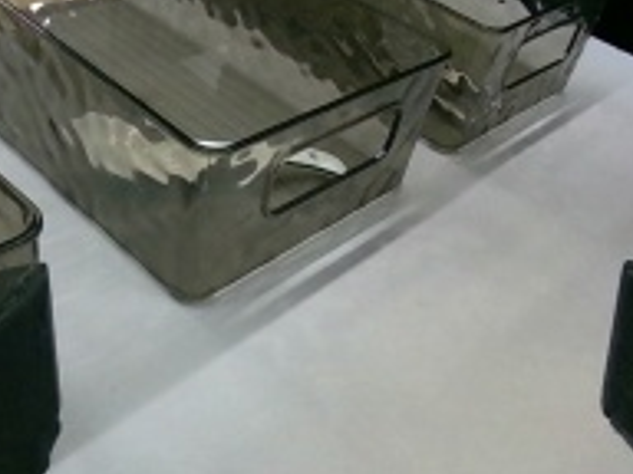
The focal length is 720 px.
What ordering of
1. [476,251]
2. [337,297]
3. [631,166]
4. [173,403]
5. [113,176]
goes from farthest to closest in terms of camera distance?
[631,166] > [476,251] > [337,297] > [113,176] > [173,403]

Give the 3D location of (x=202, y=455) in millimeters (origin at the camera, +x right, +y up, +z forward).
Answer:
(-38, -73, 236)

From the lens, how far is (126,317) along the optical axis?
0.897 feet

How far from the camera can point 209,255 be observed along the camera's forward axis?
0.889ft

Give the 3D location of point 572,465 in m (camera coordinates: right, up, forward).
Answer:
(0.093, -0.084, 0.264)

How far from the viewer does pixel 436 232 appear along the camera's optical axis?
0.353m

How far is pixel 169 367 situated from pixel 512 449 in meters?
0.129

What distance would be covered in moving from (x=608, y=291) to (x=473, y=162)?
0.345 feet

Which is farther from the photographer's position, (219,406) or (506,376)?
(506,376)

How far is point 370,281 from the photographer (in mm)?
317

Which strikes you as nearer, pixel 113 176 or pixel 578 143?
pixel 113 176

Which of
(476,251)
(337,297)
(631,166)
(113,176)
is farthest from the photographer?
(631,166)

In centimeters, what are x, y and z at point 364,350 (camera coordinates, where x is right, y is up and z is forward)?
(1.8, -4.5, 28.6)

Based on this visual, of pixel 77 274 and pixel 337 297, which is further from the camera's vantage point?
pixel 337 297

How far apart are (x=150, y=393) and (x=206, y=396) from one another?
2.0cm

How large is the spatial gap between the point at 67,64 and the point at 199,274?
95 mm

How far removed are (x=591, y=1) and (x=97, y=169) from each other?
1.077 feet

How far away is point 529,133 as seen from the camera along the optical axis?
0.447 metres

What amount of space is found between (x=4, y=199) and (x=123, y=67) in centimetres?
22.2

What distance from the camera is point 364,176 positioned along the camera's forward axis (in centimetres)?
33.2

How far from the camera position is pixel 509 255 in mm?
351

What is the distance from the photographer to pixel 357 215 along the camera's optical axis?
351 mm

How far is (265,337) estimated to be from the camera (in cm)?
28.0
